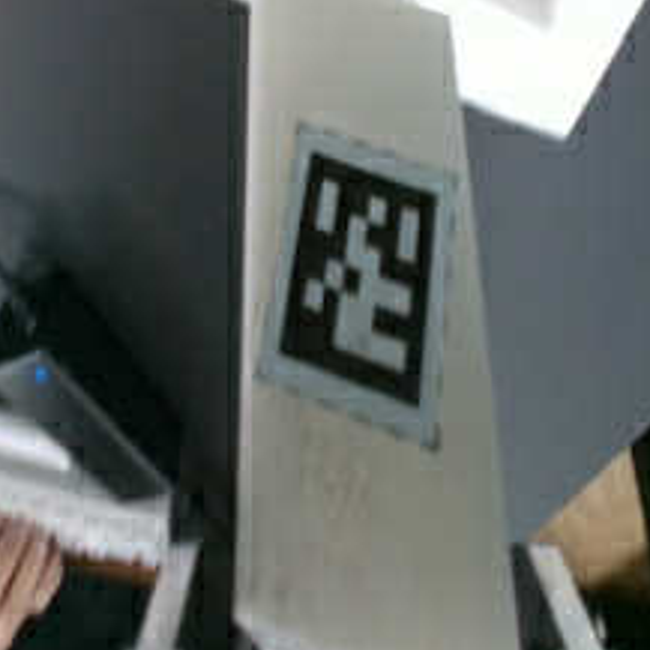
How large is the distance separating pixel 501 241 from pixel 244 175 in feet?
0.411

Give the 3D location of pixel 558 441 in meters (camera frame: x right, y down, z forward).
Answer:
(0.156, 0.044, 0.317)

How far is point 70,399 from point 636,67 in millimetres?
290

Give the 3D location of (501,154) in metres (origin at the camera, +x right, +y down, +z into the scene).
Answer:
(0.077, -0.042, 0.205)

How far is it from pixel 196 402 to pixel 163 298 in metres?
0.067

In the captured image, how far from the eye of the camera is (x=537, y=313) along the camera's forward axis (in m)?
0.255

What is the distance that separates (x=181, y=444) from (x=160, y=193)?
135mm

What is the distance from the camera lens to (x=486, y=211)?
0.726 feet

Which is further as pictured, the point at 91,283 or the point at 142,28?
the point at 91,283

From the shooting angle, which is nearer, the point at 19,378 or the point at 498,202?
the point at 498,202

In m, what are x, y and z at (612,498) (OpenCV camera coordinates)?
(0.772, 0.263, 1.271)

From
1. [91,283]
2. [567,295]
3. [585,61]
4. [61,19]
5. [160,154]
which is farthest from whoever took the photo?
[91,283]

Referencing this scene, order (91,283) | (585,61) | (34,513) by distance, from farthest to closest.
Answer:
(34,513) → (91,283) → (585,61)

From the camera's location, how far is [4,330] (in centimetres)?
26.4

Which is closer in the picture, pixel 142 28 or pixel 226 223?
pixel 142 28

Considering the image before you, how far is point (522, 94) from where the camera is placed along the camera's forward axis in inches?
6.10

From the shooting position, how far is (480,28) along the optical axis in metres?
0.145

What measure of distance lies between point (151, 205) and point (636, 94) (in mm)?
216

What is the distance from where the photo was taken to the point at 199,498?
0.397m

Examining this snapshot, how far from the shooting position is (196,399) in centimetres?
32.3

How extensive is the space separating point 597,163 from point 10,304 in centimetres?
30.4

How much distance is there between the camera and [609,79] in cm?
18.5

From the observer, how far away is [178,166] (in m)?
0.222
